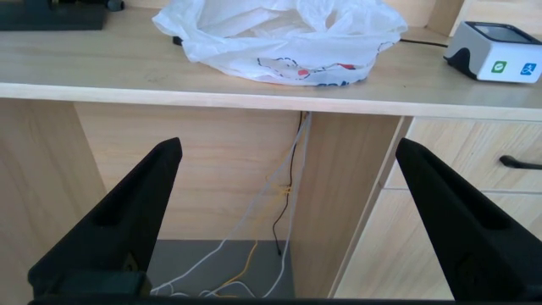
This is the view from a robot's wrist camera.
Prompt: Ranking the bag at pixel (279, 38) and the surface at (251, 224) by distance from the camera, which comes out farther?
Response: Looks like the surface at (251, 224).

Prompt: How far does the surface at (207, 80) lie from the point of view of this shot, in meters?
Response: 0.359 meters from the camera.

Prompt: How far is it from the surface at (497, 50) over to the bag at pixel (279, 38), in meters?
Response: Estimated: 0.322 meters.

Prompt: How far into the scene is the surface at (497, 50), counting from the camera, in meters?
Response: 0.398 meters from the camera.

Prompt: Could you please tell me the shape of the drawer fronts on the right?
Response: The drawer fronts are rectangular.

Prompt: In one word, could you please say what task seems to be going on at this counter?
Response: Bagging

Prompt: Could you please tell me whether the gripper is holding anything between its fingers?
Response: No, there is nothing held between the gripper's fingers.

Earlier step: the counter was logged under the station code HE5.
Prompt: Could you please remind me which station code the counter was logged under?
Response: The counter was logged under station code HE5.

